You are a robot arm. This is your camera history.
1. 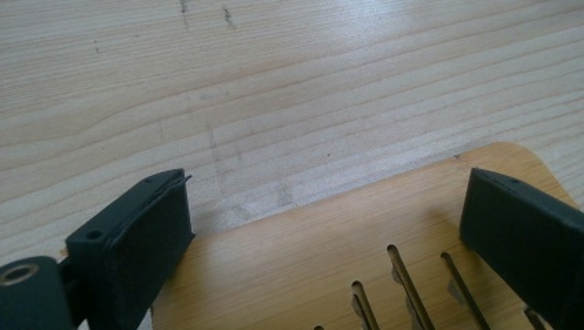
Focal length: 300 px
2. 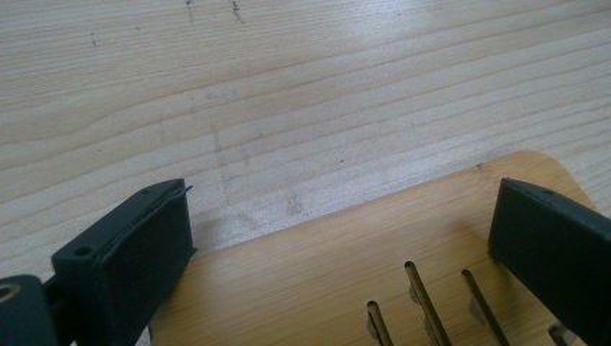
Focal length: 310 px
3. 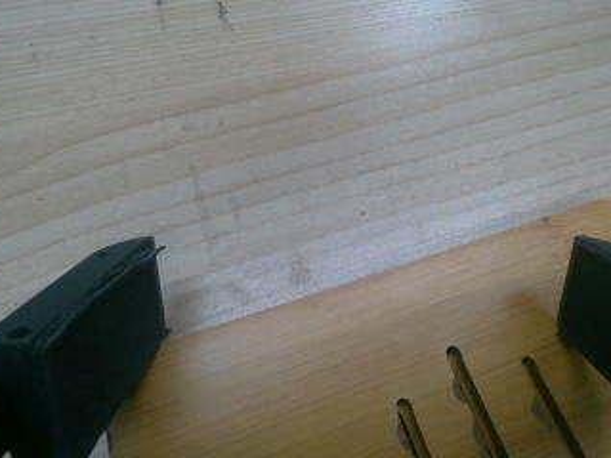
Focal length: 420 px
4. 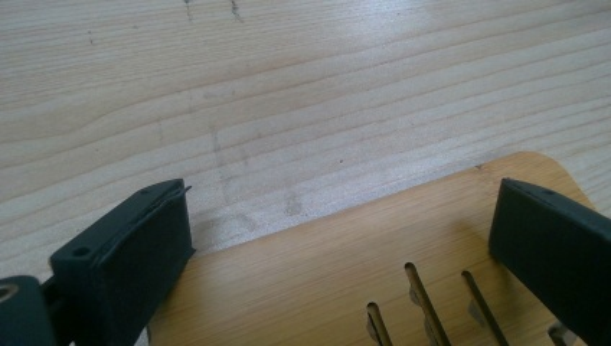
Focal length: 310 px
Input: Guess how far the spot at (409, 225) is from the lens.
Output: Around 9.9 cm.
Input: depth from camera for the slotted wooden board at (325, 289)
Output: Maybe 8.9 cm.
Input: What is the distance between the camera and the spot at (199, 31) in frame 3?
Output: Its depth is about 14.4 cm.
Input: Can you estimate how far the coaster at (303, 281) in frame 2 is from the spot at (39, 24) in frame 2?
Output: I'd say 15.9 cm.
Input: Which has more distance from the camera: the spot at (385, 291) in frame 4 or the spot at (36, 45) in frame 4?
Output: Farther: the spot at (36, 45) in frame 4
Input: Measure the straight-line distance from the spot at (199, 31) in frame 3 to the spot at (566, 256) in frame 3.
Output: I'd say 13.4 cm.
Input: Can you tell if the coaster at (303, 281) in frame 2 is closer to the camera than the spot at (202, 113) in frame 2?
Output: Yes.
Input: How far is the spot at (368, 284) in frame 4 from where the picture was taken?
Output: It's about 9.0 cm away.
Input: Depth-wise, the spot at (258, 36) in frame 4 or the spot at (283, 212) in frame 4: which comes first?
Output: the spot at (283, 212) in frame 4
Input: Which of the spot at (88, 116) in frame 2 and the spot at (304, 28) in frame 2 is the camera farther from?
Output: The spot at (304, 28) in frame 2 is further.
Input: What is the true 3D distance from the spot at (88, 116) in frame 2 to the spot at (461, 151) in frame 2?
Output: Straight line: 14.5 cm.
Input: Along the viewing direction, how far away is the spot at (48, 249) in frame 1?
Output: Depth: 10.1 cm.
